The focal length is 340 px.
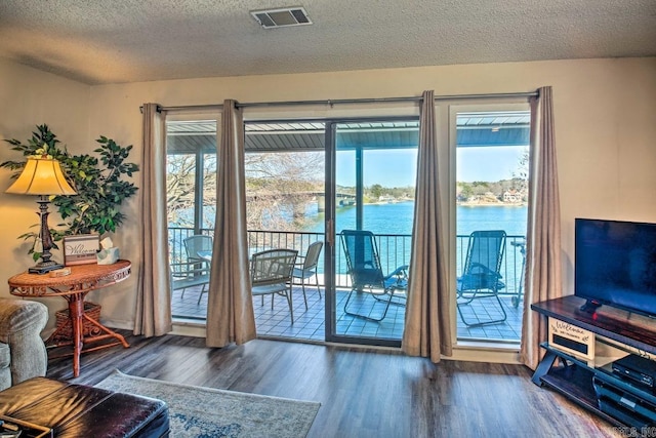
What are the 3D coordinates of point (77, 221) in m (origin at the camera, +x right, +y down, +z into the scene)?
(-2.26, 0.02, 3.08)

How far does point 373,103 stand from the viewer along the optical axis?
2.98m

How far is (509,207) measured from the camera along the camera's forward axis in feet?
9.85

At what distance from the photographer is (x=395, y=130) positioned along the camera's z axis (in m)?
3.10

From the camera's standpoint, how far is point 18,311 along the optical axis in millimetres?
2127

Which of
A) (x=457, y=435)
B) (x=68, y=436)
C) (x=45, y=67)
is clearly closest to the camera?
(x=68, y=436)

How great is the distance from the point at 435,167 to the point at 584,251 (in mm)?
1227

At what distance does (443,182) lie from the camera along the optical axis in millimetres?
2920

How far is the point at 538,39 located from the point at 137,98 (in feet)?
11.7

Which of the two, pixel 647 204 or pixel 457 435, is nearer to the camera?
pixel 457 435

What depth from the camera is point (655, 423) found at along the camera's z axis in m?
1.89

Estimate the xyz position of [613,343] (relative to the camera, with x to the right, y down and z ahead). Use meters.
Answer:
(1.93, 0.84, 2.31)

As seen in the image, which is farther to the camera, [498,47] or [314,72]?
[314,72]

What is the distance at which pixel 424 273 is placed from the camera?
2.82m

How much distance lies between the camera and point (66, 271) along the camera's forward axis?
2.67m

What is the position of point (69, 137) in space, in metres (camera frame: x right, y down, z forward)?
(-2.57, -0.81, 3.40)

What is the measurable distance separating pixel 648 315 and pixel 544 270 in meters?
0.65

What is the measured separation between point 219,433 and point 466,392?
5.45 ft

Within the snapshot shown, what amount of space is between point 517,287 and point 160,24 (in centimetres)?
351

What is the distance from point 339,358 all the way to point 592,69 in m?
3.13

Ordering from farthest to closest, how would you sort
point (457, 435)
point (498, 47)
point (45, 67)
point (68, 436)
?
point (45, 67) > point (498, 47) > point (457, 435) > point (68, 436)

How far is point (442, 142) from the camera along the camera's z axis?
9.53 feet

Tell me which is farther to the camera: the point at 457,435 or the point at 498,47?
the point at 498,47
